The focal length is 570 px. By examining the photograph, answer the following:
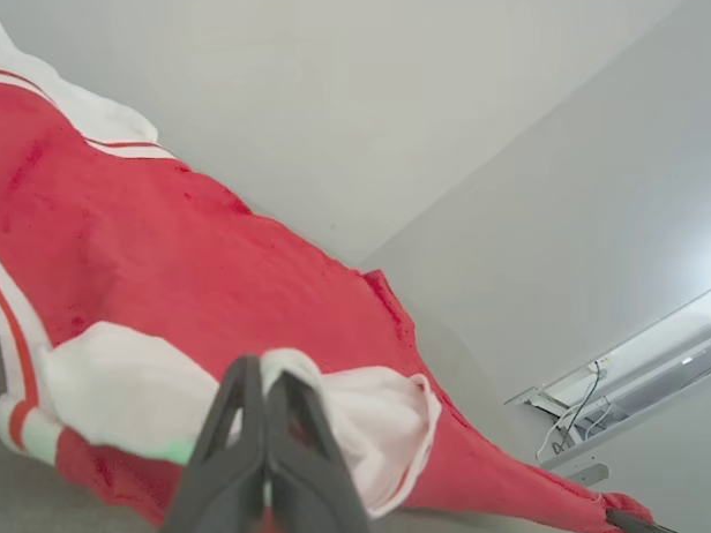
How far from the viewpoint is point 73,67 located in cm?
51.4

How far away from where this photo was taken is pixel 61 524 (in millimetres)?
174

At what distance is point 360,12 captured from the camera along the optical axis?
1.956 feet

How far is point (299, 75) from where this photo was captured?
617mm

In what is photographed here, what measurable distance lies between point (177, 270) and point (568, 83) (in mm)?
626

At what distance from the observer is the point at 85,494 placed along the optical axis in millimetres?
187

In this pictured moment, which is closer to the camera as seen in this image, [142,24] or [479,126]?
[142,24]

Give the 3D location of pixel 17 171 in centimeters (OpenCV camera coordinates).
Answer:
(-17.4, -5.0, 27.5)

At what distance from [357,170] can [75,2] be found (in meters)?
0.373

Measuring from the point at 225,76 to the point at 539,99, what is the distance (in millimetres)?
411

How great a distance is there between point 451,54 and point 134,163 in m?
0.428

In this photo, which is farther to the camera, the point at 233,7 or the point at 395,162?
the point at 395,162

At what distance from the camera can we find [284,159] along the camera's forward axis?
68.6 centimetres

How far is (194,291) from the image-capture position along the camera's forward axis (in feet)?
1.060

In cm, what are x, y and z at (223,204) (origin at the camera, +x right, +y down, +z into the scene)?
(-10.4, -4.8, 44.2)

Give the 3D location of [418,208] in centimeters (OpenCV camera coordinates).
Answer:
(8.7, -8.1, 83.5)

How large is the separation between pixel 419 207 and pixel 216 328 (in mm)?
561

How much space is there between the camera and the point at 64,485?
183mm

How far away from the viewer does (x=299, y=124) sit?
25.98 inches
